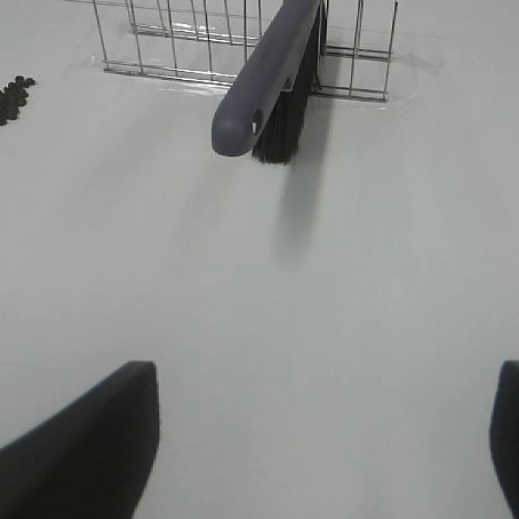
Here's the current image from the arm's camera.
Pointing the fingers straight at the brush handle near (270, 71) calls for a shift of 3.3 cm to the left and 4.9 cm up.
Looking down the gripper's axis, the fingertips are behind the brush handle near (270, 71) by 32.3 cm.
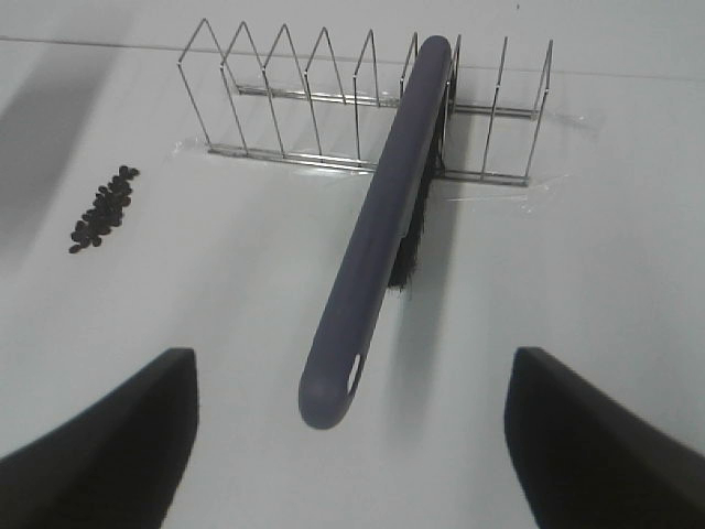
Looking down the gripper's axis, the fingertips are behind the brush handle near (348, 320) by 15.8 cm.
